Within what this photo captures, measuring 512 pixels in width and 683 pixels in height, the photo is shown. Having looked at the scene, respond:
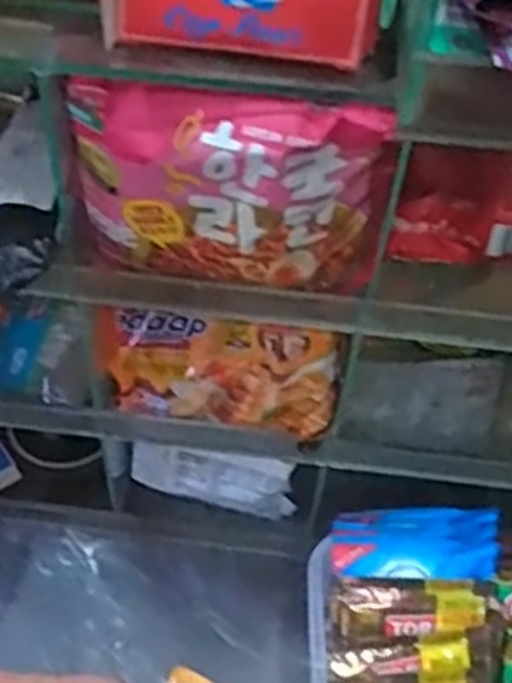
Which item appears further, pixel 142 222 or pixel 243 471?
pixel 243 471

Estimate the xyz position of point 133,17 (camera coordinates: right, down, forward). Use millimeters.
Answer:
(-42, -112, 296)

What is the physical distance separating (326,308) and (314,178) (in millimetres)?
90

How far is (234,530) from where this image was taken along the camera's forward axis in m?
0.604

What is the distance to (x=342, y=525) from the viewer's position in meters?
0.491

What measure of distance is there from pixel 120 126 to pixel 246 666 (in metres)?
0.376

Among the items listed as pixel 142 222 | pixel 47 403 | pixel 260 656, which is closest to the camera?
pixel 142 222

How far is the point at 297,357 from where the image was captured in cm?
44.9

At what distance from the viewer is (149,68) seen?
1.030 feet

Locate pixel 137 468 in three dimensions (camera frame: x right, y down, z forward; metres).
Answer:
(-0.082, 0.087, 0.603)

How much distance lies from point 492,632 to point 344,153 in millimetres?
292

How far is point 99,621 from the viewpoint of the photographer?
1.885 feet

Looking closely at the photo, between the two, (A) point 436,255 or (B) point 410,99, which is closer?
(B) point 410,99

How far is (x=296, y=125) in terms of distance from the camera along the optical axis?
320 mm

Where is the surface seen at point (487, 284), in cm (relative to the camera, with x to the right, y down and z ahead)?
(13.3, -3.3, 50.9)

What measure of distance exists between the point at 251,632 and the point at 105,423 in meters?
0.181

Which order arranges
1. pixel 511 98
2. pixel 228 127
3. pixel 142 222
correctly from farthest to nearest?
pixel 142 222
pixel 228 127
pixel 511 98

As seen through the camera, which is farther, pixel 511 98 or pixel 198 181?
pixel 198 181

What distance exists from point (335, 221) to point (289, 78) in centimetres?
7.1

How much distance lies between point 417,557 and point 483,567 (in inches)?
1.39

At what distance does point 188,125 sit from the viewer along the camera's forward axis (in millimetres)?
326

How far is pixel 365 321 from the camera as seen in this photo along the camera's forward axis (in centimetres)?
40.3

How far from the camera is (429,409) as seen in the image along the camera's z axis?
61.2 cm
